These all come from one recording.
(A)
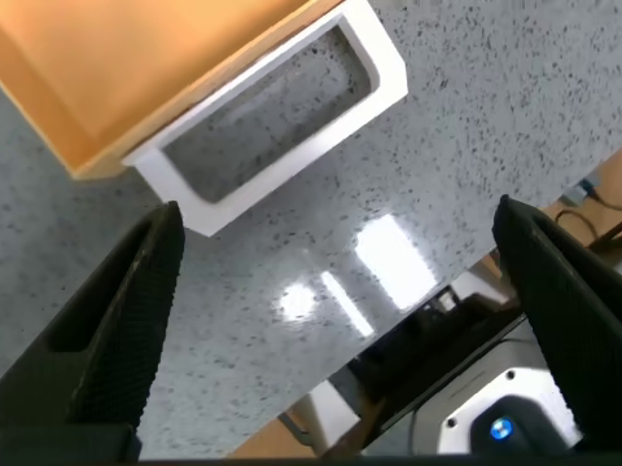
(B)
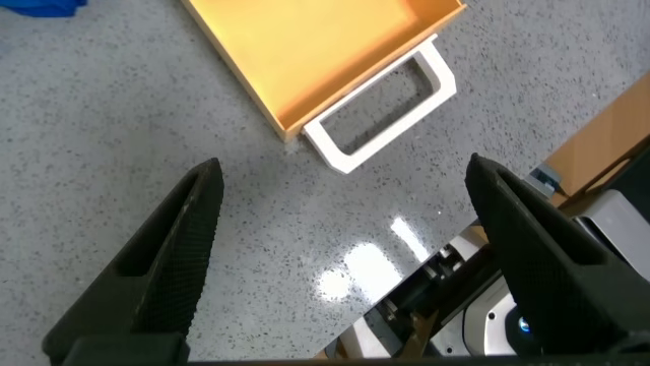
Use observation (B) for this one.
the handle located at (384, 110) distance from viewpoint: 0.334 metres.
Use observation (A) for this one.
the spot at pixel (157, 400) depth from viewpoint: 0.259 metres.
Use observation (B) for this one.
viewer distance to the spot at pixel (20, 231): 0.291 metres.
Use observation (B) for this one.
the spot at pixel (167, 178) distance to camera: 0.308 metres.
